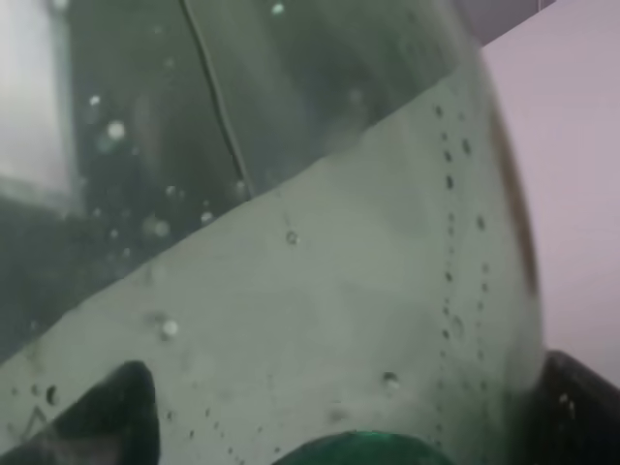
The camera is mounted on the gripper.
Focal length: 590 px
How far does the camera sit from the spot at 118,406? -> Maybe 0.102 metres.
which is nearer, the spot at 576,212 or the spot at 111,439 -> The nearer one is the spot at 111,439.
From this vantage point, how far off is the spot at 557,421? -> Around 0.106 metres.
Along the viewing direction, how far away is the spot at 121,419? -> I'd estimate 0.103 metres.
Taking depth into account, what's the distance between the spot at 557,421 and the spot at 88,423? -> Roughly 0.080 metres.
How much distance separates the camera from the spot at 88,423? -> The spot at 88,423 sits about 0.095 metres away.
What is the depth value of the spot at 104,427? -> Its depth is about 0.097 metres.
